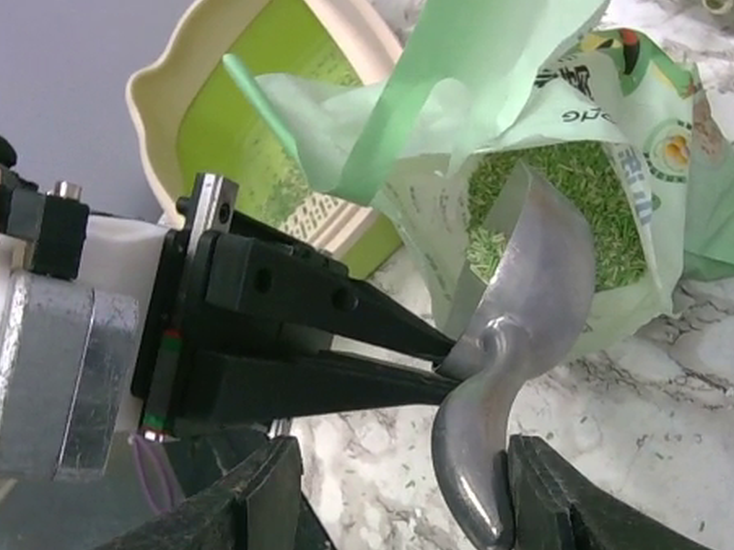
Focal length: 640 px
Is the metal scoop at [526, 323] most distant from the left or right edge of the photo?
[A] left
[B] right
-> A
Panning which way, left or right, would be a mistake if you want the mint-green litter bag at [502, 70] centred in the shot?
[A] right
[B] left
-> B
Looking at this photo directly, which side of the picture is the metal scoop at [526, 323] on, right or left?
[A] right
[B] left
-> A
